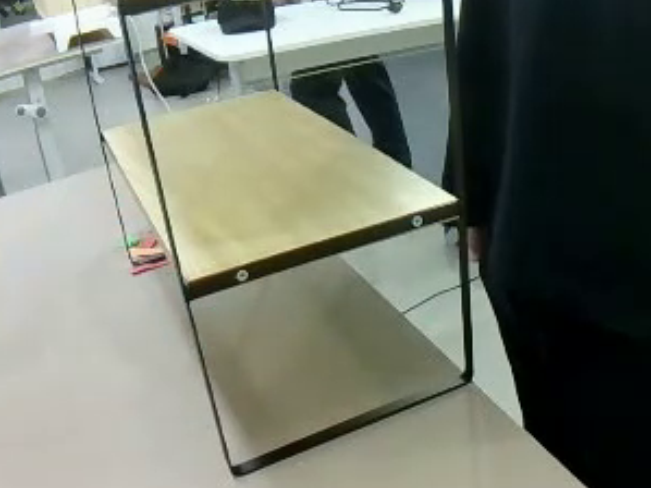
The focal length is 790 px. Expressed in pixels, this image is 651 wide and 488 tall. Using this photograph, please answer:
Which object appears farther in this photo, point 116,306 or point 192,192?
point 116,306

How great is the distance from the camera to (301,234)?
20.99 inches

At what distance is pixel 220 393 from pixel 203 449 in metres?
0.072

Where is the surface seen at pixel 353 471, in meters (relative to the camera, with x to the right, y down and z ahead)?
(0.018, 0.163, 0.550)

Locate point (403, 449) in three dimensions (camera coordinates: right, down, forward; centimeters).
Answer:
(5.6, 15.1, 56.3)

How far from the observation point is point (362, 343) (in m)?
0.695

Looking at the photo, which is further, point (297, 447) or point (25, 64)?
point (25, 64)

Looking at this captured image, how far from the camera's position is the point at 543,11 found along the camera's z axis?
1.955 ft

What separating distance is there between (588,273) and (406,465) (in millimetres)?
243

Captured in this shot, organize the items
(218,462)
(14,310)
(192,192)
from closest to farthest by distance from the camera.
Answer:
(218,462)
(192,192)
(14,310)

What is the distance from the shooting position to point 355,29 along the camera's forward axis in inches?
81.57

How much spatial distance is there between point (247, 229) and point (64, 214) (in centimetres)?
61.9

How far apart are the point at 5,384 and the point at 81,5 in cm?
209.5

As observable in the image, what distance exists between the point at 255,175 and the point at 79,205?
0.542 metres

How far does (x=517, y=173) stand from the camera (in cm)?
68.7

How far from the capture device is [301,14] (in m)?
2.378

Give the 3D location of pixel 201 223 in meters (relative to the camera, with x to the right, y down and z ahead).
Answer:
(-0.091, -0.016, 0.573)

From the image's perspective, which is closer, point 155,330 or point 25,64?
point 155,330

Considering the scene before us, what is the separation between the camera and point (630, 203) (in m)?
0.600

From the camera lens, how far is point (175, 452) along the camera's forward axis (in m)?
0.598

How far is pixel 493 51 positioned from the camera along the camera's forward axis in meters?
0.712

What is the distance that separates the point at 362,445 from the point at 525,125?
0.303 metres

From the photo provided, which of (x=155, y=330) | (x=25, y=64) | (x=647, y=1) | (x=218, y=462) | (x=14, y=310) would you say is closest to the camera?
(x=647, y=1)
